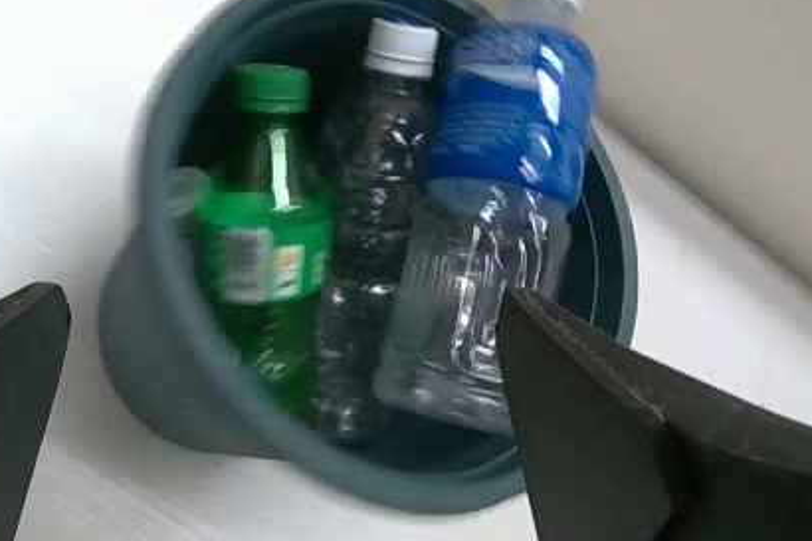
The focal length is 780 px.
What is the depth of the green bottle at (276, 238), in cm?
32.8
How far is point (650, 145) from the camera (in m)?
0.757
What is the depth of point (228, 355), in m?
0.256
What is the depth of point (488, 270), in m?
0.306
